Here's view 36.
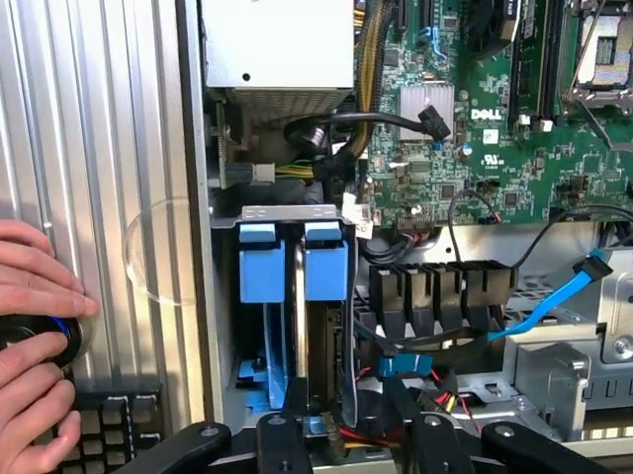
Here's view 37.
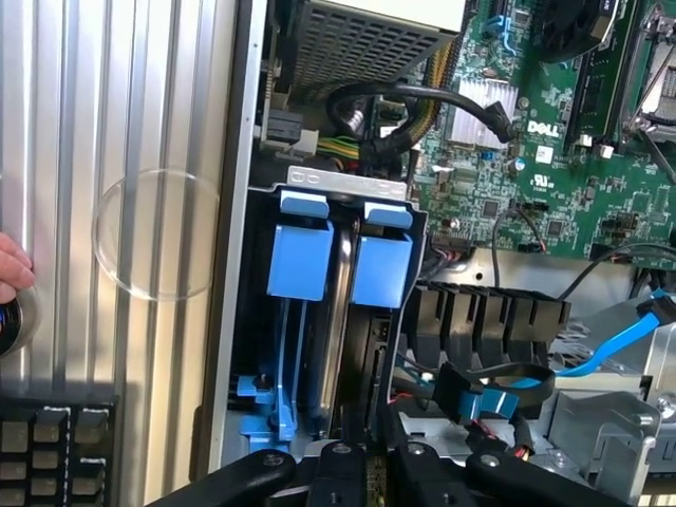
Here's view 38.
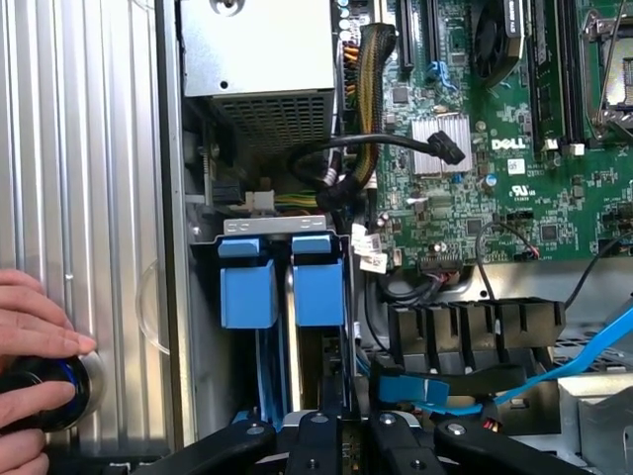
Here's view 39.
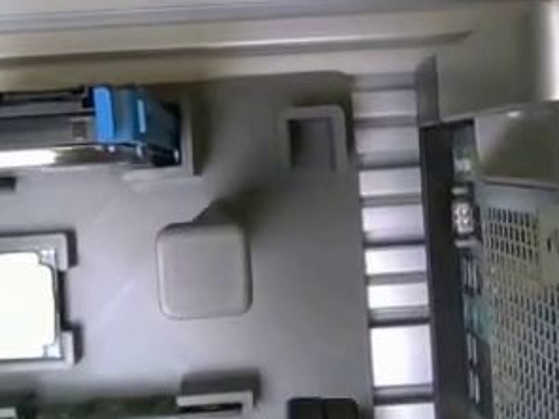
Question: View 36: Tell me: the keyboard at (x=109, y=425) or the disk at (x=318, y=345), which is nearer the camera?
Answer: disk

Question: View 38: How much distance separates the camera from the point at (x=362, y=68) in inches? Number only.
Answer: 8.9

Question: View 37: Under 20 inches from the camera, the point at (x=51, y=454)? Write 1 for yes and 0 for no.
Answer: 1

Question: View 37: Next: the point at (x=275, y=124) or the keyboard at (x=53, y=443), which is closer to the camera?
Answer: point at (x=275, y=124)

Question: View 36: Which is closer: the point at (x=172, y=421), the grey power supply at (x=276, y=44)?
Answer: grey power supply at (x=276, y=44)

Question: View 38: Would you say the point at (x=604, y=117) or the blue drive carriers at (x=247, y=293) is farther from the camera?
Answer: point at (x=604, y=117)

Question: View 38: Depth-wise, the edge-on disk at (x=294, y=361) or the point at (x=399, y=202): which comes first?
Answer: edge-on disk at (x=294, y=361)

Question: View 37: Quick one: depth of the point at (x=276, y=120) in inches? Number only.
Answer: 6.1

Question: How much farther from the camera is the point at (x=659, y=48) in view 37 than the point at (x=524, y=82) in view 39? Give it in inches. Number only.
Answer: 3.6

